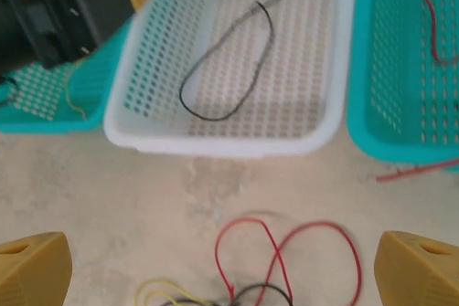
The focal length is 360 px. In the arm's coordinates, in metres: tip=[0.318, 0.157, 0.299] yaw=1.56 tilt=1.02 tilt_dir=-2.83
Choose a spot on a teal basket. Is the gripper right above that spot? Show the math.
Teal basket: pixel (419, 111)
Where the gripper would land: (370, 285)
Offset right in the image ≈ 0.073 m
Offset up in the image ≈ 0.153 m
Image right, in the arm's axes = (cos(yaw), sin(yaw)) = (cos(1.56), sin(1.56)) = (0.011, 1.000)
Image up, in the arm's axes = (-sin(yaw), cos(yaw)) = (-1.000, 0.011)
Move = offset right * image right + offset up * image up = 0.073 * (0.011, 1.000) + 0.153 * (-1.000, 0.011) = (-0.152, 0.075) m
New position = tip + move = (0.318, 0.157) + (-0.152, 0.075) = (0.166, 0.232) m
Distance to move = sqrt((-0.152)^2 + 0.075^2) = 0.169 m
Lined up (within 0.02 m)? 0.169 >= 0.02, so no
